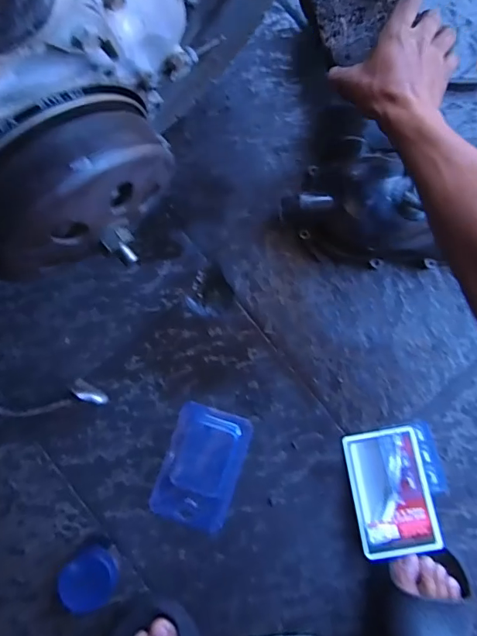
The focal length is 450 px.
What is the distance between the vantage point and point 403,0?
394mm

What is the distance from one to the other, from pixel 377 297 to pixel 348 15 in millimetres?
345

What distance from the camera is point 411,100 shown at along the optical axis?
37.8 centimetres

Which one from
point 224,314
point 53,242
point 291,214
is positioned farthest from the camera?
point 224,314

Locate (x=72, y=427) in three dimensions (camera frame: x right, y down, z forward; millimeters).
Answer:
(-199, 126, 582)

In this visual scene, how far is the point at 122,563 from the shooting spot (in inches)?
23.02

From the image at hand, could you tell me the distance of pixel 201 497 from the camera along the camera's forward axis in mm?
575

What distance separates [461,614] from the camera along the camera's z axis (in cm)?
54.7

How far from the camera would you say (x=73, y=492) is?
23.12 inches

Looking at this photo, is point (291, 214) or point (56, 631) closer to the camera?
point (291, 214)

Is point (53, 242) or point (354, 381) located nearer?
point (53, 242)

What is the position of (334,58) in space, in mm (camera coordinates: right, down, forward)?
(110, -296, 468)

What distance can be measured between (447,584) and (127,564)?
1.229 ft

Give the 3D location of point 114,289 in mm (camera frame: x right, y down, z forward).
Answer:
(-153, -41, 574)

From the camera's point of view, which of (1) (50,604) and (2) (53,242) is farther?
(1) (50,604)

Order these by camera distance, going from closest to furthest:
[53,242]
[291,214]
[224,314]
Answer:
[53,242], [291,214], [224,314]

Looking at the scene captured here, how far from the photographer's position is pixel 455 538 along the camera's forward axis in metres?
0.574

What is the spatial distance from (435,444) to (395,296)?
18.6cm

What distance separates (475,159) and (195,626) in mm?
591

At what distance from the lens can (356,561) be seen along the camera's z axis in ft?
1.877

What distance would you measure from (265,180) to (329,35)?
0.613 feet

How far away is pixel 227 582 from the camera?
1.916ft

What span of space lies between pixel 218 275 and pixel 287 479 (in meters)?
0.263
